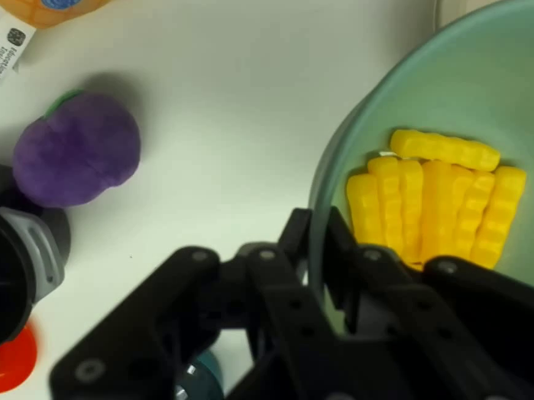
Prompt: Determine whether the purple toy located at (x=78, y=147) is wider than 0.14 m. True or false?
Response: False.

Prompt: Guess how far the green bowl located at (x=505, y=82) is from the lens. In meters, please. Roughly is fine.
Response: 0.18 m.

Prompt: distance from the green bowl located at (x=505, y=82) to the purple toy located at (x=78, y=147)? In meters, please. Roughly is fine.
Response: 0.23 m.

